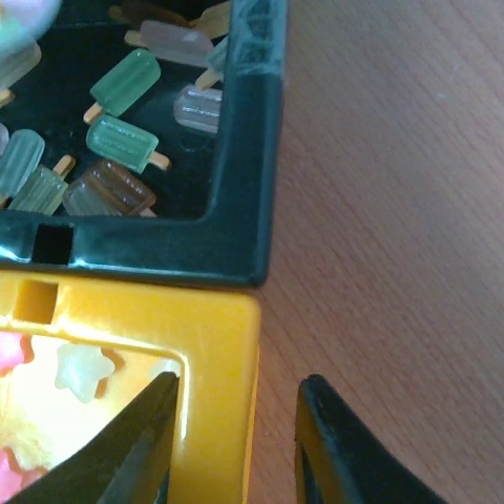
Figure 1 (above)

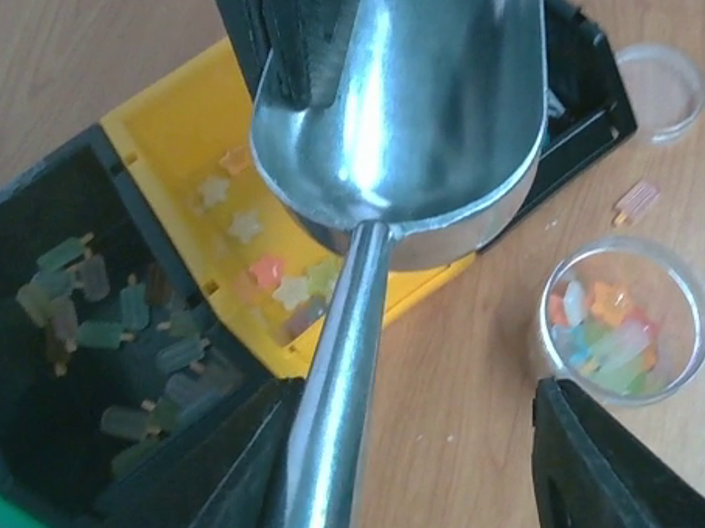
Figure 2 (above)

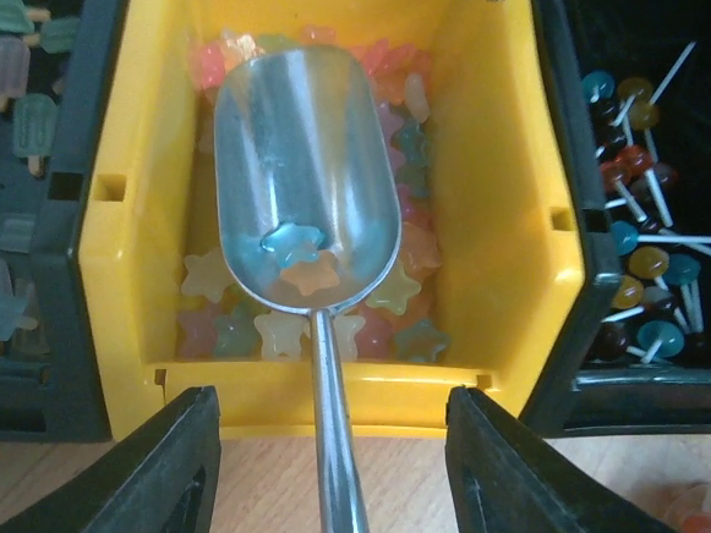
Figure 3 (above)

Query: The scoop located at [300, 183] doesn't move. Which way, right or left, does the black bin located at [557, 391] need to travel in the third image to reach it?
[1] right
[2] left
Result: 2
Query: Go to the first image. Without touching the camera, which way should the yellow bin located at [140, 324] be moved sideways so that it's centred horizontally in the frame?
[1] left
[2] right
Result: 2
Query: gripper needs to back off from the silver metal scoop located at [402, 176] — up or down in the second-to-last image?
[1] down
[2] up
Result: 1
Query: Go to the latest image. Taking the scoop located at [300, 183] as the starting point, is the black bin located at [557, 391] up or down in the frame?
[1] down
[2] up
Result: 1
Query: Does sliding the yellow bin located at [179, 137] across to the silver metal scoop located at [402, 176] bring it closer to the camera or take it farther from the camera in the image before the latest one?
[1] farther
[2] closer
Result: 2
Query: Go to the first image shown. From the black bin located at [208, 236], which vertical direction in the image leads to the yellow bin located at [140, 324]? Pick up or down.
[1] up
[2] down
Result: 2
